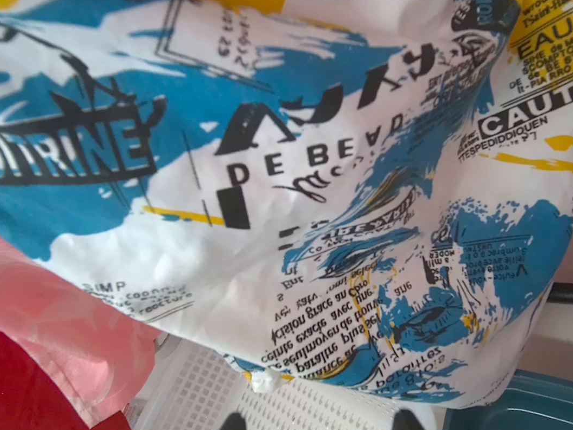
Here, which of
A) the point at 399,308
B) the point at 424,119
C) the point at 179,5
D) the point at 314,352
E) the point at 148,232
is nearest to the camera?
the point at 179,5

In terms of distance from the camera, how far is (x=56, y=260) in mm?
114

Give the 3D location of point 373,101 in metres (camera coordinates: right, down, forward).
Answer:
(0.028, -0.033, 0.112)

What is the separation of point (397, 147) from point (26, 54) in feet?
0.349

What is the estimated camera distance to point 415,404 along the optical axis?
0.295 metres

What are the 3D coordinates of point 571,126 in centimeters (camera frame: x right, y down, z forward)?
(15.3, -4.4, 18.3)

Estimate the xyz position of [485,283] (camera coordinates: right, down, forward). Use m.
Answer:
(0.118, 0.038, 0.203)

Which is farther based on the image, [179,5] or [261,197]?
[261,197]

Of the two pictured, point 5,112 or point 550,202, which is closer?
point 5,112

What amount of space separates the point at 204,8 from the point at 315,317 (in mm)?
117

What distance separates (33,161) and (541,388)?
1.190 ft

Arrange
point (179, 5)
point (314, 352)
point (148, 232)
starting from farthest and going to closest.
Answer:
point (314, 352) → point (148, 232) → point (179, 5)

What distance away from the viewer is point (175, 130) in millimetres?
100

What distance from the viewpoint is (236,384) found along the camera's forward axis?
0.546 meters

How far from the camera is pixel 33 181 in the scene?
100 mm

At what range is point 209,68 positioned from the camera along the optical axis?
0.093 m

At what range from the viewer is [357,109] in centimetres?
11.0

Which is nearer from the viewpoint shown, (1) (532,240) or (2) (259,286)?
(2) (259,286)

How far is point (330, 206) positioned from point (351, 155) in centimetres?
1.9

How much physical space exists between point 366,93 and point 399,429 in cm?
8.7

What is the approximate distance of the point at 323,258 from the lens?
0.495ft

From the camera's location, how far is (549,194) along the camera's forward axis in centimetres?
19.4
